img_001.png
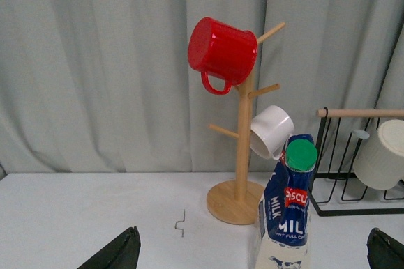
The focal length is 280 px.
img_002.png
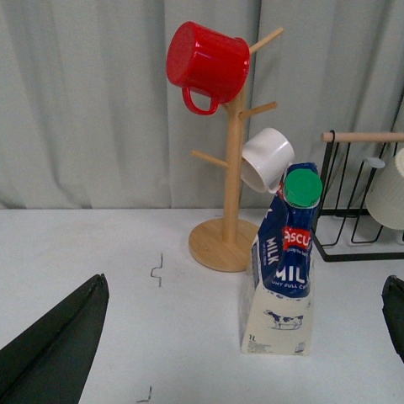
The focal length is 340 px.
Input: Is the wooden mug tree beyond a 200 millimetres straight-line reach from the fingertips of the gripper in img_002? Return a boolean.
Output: true
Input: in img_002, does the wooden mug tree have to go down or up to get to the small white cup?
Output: up
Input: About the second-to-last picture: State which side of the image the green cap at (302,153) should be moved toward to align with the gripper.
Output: left
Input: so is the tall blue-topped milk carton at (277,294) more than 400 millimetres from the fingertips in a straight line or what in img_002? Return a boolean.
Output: false
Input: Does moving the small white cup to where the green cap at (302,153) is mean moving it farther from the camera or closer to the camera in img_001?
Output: closer
